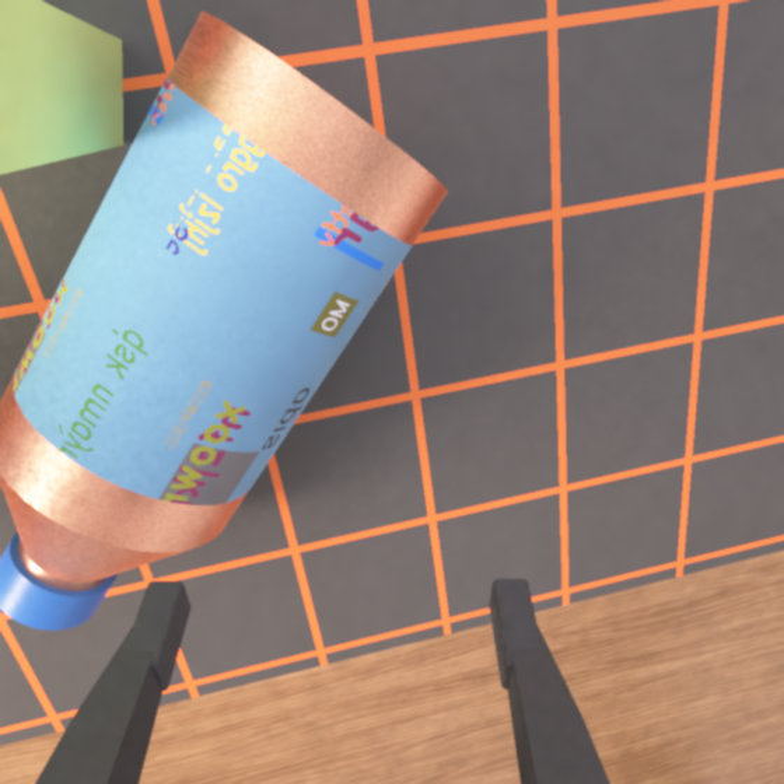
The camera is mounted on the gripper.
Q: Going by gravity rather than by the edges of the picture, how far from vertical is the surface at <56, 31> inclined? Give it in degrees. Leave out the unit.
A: 0
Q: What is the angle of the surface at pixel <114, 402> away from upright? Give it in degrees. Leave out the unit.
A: 73
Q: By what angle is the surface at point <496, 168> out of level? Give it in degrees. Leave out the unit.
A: 0
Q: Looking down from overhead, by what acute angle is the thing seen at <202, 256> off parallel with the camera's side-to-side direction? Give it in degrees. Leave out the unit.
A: 55
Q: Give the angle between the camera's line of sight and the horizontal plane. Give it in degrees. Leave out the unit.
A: 64
